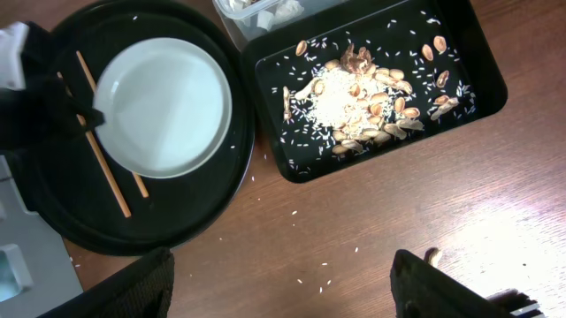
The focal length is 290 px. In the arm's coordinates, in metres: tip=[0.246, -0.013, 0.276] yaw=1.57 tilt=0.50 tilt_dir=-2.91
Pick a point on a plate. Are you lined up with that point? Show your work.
Plate: at (164, 98)
Where the gripper would land: (308, 197)
Error right in the image ≈ -0.202 m
Error up in the image ≈ 0.136 m
Image right, in the arm's axes = (cos(yaw), sin(yaw)) = (cos(1.57), sin(1.57)) = (0.001, 1.000)
Image up, in the arm's axes = (-sin(yaw), cos(yaw)) = (-1.000, 0.001)
Move = error right × image right + error up × image up = -0.202 × (0.001, 1.000) + 0.136 × (-1.000, 0.001) = (-0.136, -0.202) m
Goal = tip + move = (0.246, -0.013) + (-0.136, -0.202) = (0.110, -0.215) m
Distance to move = √((-0.136)² + (-0.202)²) = 0.244 m
Lined up (within 0.02 m)? 0.244 ≥ 0.02, so no
